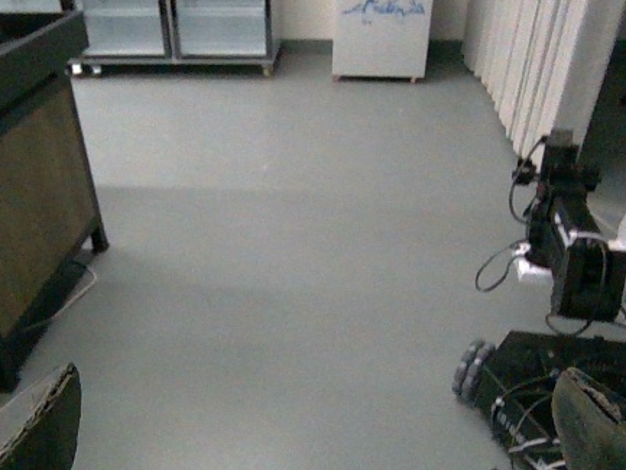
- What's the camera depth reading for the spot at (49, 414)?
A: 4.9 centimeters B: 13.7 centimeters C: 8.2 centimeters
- C
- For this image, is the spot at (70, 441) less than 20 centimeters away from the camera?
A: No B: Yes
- B
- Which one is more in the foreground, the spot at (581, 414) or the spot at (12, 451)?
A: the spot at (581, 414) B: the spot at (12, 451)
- B
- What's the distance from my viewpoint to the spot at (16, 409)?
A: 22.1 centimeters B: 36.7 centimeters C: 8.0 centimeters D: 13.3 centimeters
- C
